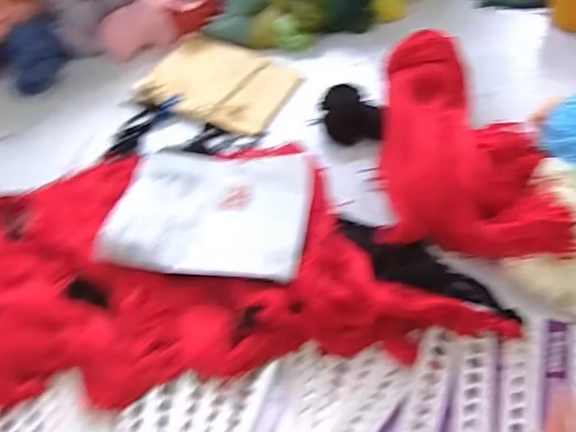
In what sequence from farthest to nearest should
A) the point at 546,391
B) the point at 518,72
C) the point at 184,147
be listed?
the point at 518,72 → the point at 184,147 → the point at 546,391

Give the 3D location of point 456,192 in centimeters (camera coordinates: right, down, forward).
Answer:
(18.6, -2.7, 56.3)

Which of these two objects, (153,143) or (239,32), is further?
(239,32)

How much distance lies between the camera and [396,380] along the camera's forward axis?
0.490 meters

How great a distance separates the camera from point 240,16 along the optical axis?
2.678 feet

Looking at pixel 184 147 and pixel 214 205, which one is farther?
pixel 184 147

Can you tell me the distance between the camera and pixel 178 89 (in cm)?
75.6

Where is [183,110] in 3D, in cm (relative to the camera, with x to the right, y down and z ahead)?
(-14.3, -15.0, 74.6)

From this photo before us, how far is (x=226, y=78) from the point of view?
77.4 centimetres

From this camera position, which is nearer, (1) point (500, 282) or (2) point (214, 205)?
(1) point (500, 282)

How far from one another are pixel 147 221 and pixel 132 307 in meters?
0.092

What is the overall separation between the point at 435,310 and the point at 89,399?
32.3 centimetres

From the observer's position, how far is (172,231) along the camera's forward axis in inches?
22.98

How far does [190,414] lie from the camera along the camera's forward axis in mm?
502

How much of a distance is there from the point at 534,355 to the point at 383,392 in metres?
0.146

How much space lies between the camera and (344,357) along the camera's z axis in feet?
1.660

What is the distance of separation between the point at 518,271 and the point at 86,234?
0.463 metres

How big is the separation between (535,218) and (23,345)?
0.497 meters

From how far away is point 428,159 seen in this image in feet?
1.923

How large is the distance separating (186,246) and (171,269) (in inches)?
1.14

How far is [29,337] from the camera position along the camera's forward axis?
53.4 cm

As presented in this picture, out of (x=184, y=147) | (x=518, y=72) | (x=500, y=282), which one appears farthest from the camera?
(x=518, y=72)

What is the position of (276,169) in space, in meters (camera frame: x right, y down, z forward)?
(-0.011, -0.056, 0.611)
